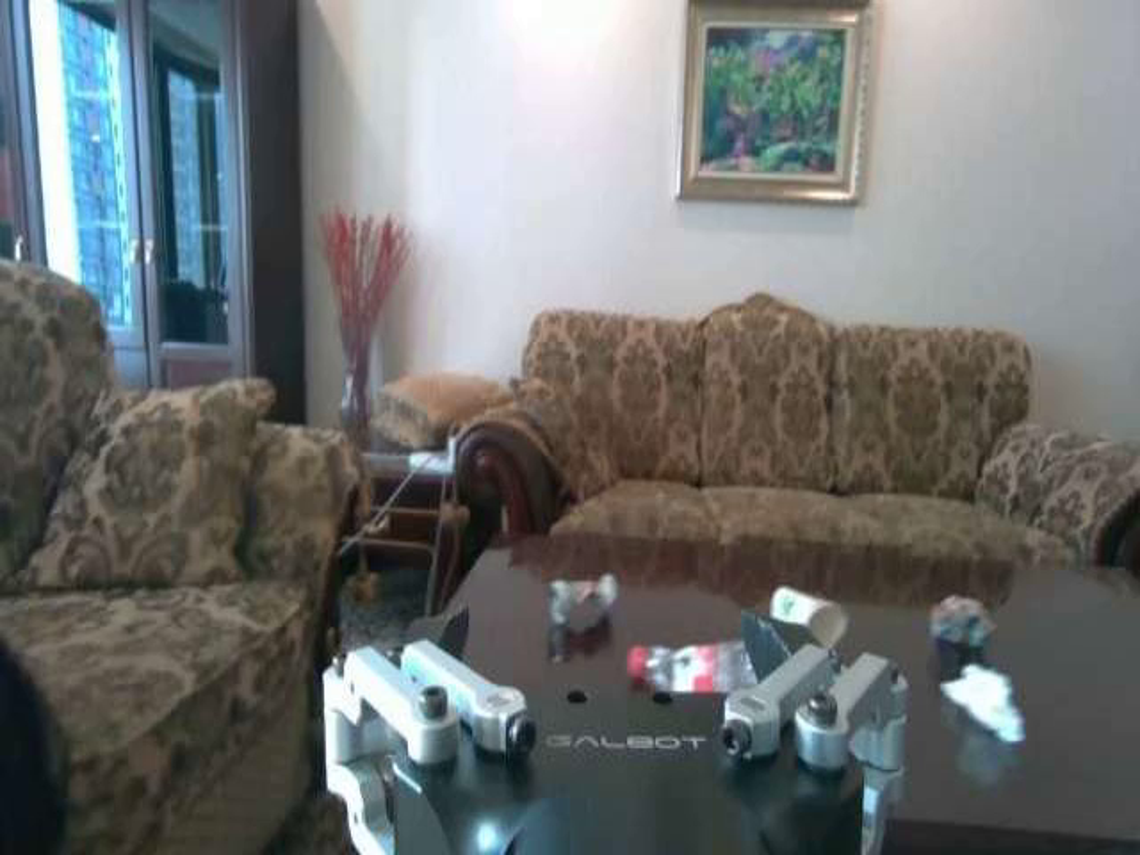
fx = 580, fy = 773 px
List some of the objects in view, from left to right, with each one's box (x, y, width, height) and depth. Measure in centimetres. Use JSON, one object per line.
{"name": "patterned sofa", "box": [0, 265, 362, 588], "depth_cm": 89.3}
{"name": "patterned cushion", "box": [0, 262, 112, 326], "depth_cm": 133.2}
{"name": "patterned cushion", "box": [0, 582, 310, 271], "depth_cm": 88.8}
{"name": "dark wooden cabinet", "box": [0, 0, 305, 422], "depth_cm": 238.9}
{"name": "patterned cushion", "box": [21, 381, 253, 209], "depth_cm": 123.1}
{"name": "patterned cushion", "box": [239, 422, 128, 180], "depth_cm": 135.3}
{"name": "wooden side table", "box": [358, 452, 109, 163], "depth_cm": 196.7}
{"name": "patterned cushion", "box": [370, 372, 141, 77], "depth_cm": 222.0}
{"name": "patterned sofa", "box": [458, 294, 682, 274], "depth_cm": 233.5}
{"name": "patterned cushion", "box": [524, 312, 178, 172], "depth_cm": 238.1}
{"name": "patterned cushion", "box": [550, 481, 168, 61], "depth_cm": 186.9}
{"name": "framed painting", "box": [679, 0, 192, 203], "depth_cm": 254.8}
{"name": "patterned cushion", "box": [702, 294, 132, 198], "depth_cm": 236.5}
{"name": "patterned cushion", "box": [704, 488, 178, 57], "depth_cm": 186.5}
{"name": "patterned cushion", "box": [834, 326, 196, 173], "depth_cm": 226.6}
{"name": "patterned cushion", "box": [846, 495, 230, 70], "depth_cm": 183.1}
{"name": "crumpled plastic wrapper", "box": [930, 597, 66, 50], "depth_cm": 95.2}
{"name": "crumpled white tissue", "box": [940, 664, 84, 79], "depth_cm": 75.8}

